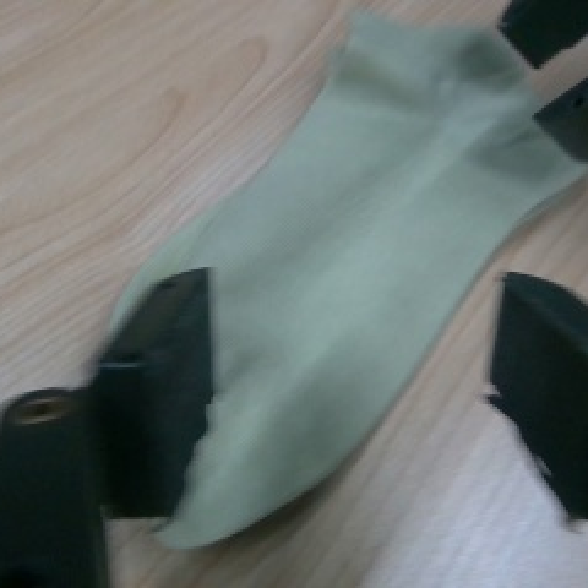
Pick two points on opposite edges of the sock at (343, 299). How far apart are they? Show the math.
Physical size ≈ 8.1 cm
Endpoints: (224, 199), (419, 363)
Apparent size = √((419 − 224)² + (363 − 199)²) = 255 px
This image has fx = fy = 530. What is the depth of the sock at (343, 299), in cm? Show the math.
Depth = focal length × physical size ÷ apparent size = 530 × 8.1 ÷ 255 = 16.8 cm
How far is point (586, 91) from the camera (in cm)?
14.1
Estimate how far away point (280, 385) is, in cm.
15.0
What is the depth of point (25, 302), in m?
0.151
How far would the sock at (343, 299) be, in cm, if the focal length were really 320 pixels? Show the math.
Depth = focal length × physical size ÷ apparent size = 320 × 8.1 ÷ 255 = 10.2 cm
